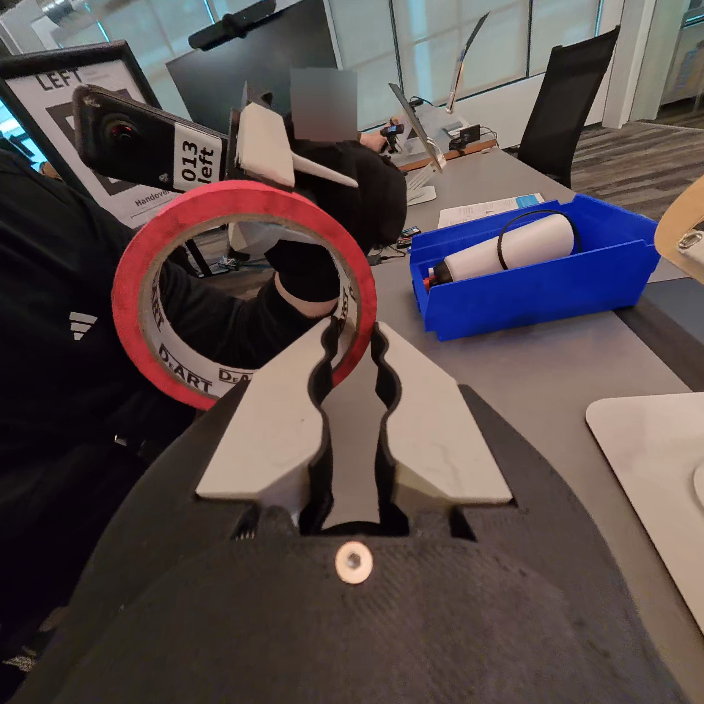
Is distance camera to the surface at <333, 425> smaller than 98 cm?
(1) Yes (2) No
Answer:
(1)
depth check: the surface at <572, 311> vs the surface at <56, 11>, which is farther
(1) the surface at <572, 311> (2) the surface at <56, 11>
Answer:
(2)
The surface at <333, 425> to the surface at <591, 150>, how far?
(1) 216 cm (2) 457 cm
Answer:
(2)
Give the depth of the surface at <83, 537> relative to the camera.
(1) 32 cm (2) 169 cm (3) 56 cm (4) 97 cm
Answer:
(1)
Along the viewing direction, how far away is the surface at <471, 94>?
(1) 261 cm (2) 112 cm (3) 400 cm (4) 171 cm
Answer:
(3)
